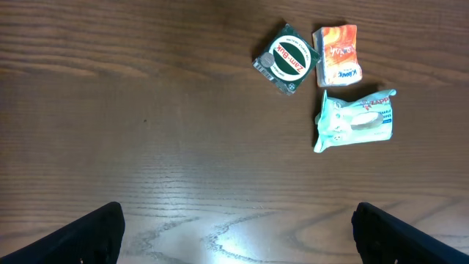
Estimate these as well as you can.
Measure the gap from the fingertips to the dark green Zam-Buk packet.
About 9.7 inches.
